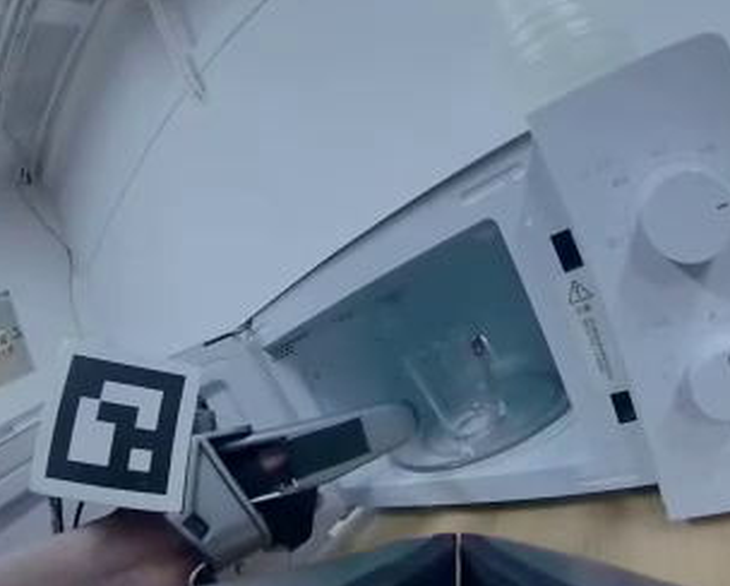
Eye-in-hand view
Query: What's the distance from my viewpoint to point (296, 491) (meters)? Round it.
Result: Roughly 0.16 m.
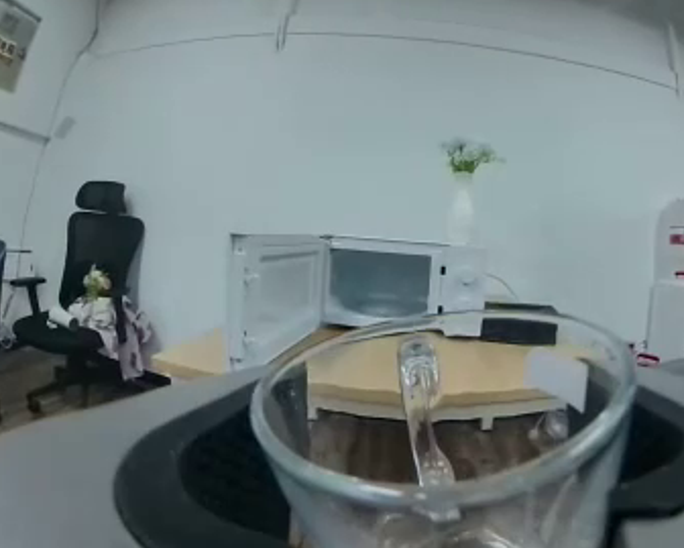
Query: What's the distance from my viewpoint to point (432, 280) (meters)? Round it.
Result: Roughly 0.78 m.
